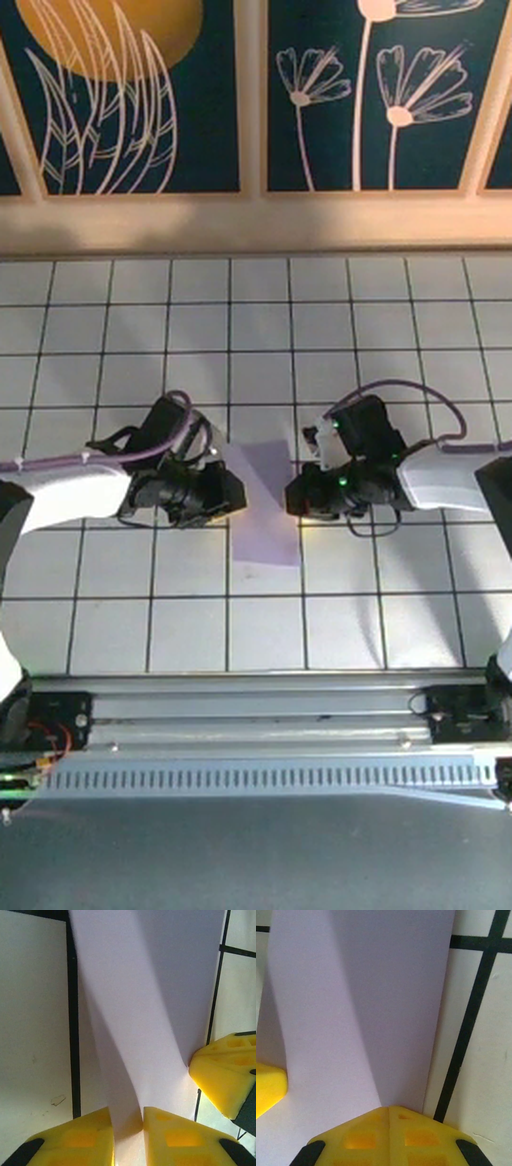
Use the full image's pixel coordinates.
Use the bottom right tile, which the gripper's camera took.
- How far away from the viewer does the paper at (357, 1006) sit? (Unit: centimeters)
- 9.6 cm
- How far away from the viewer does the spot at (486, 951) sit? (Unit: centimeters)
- 6.2 cm
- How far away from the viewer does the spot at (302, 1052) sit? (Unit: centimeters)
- 11.8 cm
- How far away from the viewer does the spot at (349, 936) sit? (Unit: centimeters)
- 9.3 cm
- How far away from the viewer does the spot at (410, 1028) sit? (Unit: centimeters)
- 8.2 cm
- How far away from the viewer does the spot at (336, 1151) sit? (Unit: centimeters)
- 5.8 cm
